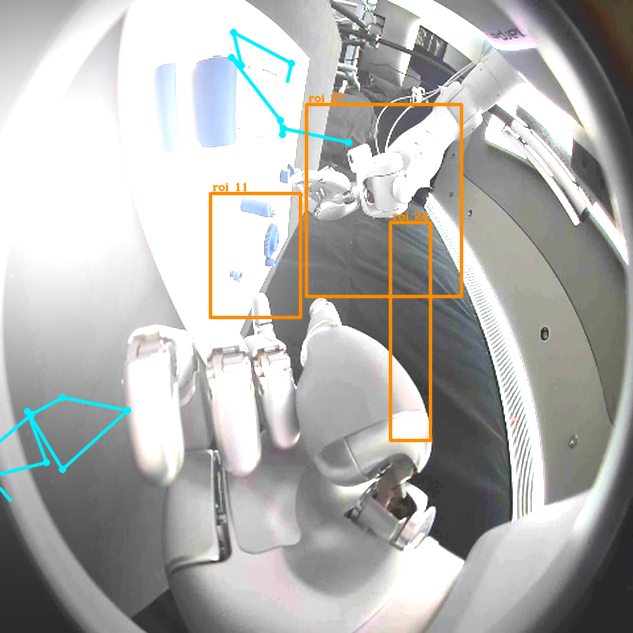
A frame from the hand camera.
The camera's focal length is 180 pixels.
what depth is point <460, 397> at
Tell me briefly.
The image puts point <460, 397> at a depth of 87.5 centimetres.
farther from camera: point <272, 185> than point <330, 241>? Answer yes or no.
no
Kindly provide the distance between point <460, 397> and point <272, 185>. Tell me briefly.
The distance of point <460, 397> from point <272, 185> is about 135.3 centimetres.
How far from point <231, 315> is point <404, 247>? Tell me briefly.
Straight-line distance, point <404, 247> to point <231, 315>: 173.3 centimetres.
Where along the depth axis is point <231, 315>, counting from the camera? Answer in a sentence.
Seen from the camera, point <231, 315> lies at a depth of 25.6 centimetres.
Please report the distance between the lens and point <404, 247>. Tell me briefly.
The image puts point <404, 247> at a depth of 154.9 centimetres.
